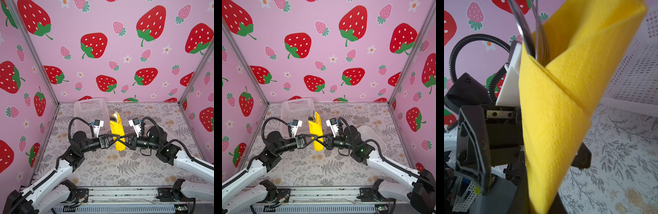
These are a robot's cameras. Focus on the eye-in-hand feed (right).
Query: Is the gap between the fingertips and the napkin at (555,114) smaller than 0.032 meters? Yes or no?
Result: No
